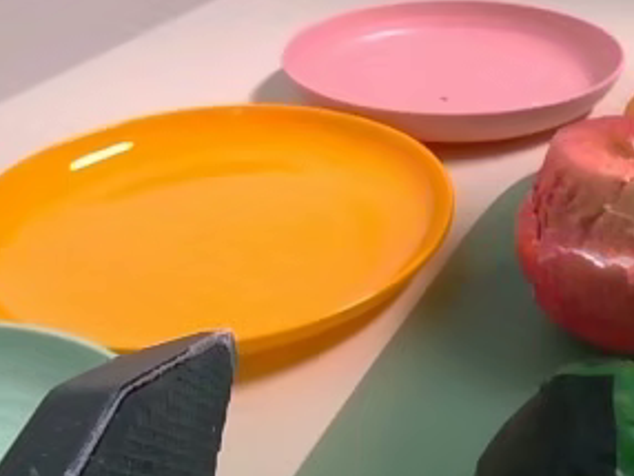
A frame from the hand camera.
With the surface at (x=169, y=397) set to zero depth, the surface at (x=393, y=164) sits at 31.4 cm.
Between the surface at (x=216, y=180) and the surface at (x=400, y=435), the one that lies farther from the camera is the surface at (x=216, y=180).
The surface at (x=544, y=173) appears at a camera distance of 27.3 cm.
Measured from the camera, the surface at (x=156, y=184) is 41.8 cm away.
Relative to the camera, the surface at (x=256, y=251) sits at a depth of 36.3 cm.
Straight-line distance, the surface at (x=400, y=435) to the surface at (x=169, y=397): 18.7 cm.
